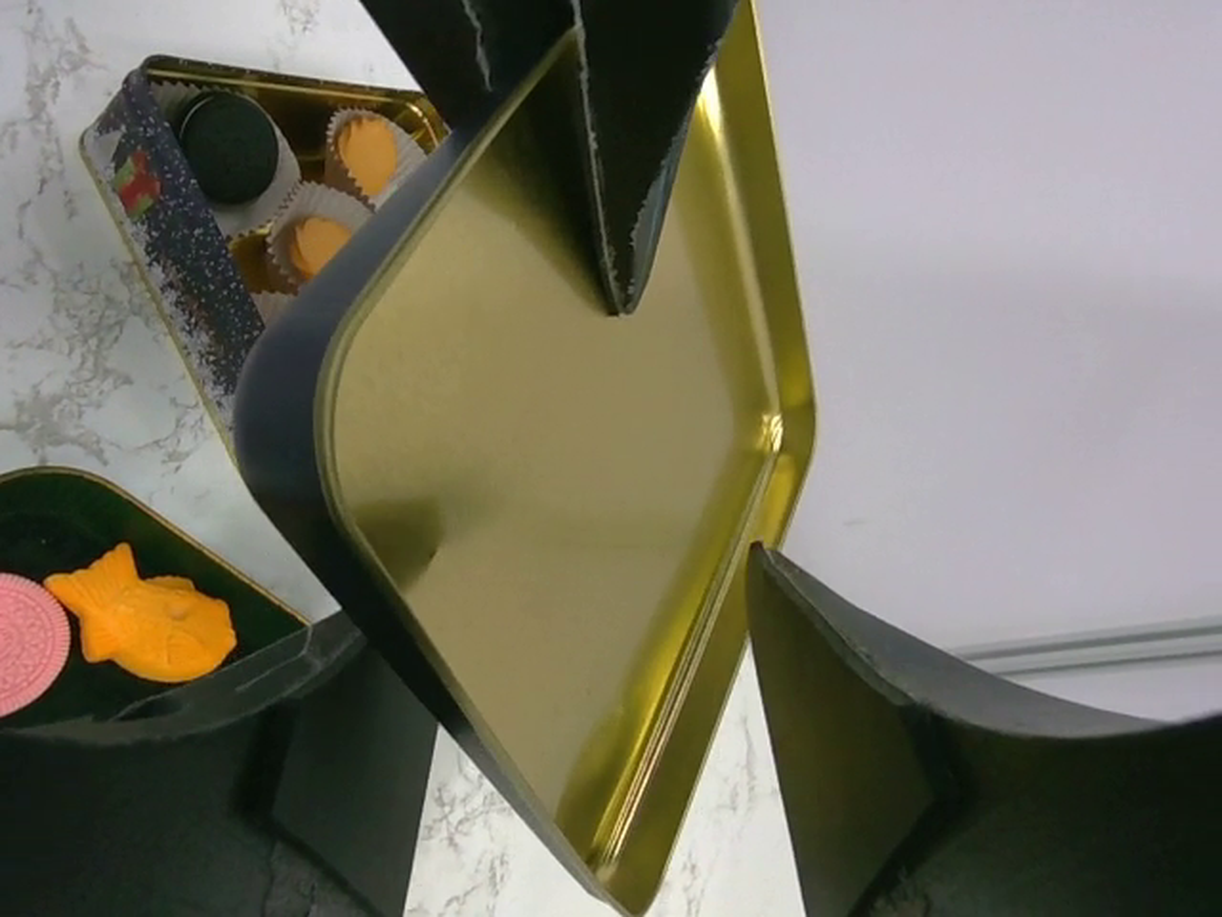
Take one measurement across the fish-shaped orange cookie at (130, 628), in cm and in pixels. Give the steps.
Actual size ≈ 3.1 cm
Opposite edges: (112, 659), (161, 577)
Size in the image = √((161 - 112)² + (659 - 577)²) = 96 px
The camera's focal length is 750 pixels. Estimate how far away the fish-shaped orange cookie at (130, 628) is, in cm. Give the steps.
Depth = focal length × actual size / size in the image = 750 × 3.1 / 96 = 24.2 cm
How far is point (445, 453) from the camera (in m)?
0.110
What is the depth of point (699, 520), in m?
0.222
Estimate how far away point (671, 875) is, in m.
0.481
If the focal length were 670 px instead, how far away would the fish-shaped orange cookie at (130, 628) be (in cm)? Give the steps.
Depth = focal length × actual size / size in the image = 670 × 3.1 / 96 = 21.6 cm
